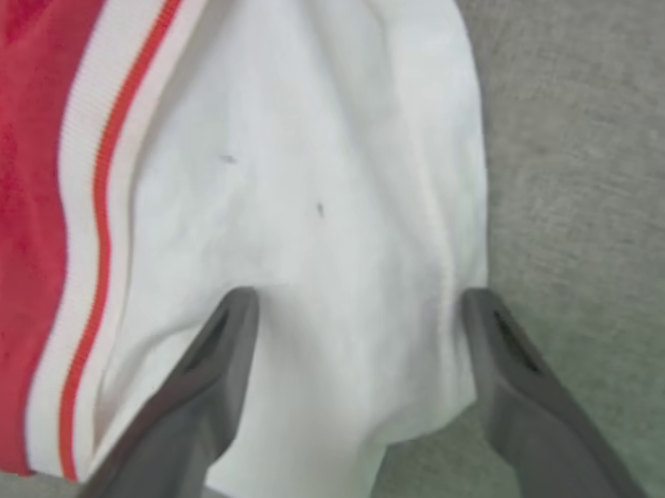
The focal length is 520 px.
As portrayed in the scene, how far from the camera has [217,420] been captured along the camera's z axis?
83 millimetres

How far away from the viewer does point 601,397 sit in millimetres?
101

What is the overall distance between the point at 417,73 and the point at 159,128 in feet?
0.172

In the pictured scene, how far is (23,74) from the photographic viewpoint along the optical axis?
0.104 meters

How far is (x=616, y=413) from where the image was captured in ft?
0.329

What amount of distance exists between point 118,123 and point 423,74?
61mm

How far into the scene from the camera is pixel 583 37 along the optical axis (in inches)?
4.25

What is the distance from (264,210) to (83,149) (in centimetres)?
3.7

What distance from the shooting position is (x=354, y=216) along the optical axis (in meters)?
0.095

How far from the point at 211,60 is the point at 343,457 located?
0.263 feet

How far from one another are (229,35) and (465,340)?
7.4 centimetres

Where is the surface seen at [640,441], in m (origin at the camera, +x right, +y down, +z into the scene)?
(0.062, 0.039, 0.099)

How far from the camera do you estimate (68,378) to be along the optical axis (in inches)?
4.49

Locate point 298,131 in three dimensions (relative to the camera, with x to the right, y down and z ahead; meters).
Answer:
(-0.006, -0.022, 0.097)

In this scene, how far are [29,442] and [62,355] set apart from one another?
25 mm

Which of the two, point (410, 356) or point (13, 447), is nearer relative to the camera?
point (410, 356)

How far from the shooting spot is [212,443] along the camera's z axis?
8.2cm

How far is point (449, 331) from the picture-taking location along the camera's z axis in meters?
0.102

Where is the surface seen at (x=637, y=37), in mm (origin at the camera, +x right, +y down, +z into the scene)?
(63, -44, 105)
